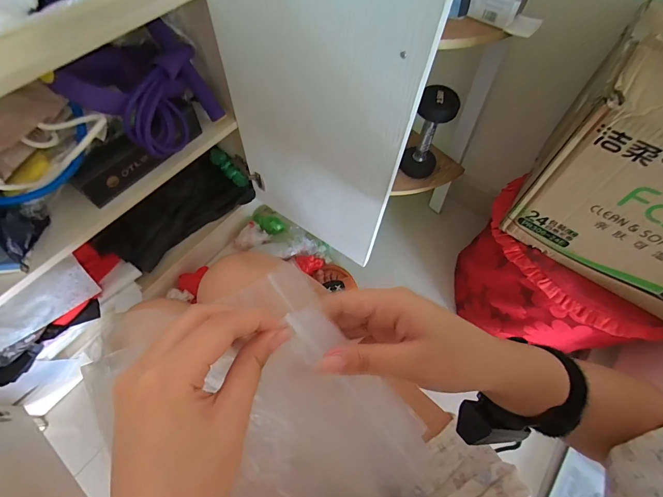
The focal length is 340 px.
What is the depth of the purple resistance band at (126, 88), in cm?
59.6
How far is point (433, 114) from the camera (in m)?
0.74
